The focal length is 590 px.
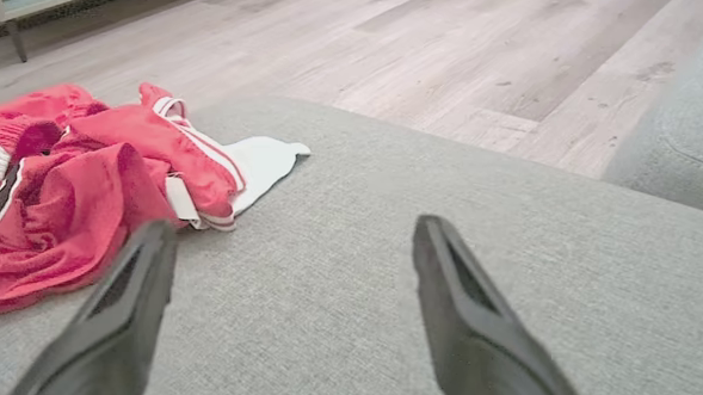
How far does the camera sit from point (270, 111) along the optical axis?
1.852 ft

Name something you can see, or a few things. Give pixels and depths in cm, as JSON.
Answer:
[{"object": "garment", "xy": [20, 202], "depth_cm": 32.7}]

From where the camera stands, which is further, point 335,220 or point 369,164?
point 369,164

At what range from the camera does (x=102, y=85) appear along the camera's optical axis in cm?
160.2

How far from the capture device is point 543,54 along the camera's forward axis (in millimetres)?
1592

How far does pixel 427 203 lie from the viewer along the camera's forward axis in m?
0.39

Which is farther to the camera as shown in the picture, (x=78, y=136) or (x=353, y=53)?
(x=353, y=53)

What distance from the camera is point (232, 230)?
1.224 feet

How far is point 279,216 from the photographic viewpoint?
386 millimetres

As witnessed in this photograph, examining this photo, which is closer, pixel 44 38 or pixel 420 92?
pixel 420 92

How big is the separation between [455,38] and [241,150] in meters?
1.41

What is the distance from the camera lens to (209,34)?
1.93 metres

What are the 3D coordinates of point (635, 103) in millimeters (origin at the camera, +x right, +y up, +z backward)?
(599, 200, -1316)

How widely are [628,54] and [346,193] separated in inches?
54.46

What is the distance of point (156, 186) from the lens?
1.137ft

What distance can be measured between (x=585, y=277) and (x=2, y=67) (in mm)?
1958

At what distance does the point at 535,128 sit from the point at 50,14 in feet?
6.13

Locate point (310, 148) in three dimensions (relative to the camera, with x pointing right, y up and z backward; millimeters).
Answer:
(-33, 39, -476)
